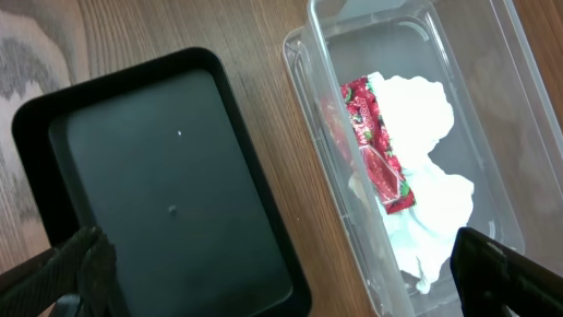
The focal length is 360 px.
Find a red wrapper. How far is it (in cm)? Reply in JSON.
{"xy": [383, 167], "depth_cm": 34.5}
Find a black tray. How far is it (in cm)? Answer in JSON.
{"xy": [141, 160], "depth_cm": 34.8}
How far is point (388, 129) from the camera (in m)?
0.356
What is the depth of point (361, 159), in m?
0.278
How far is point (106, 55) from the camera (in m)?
0.356
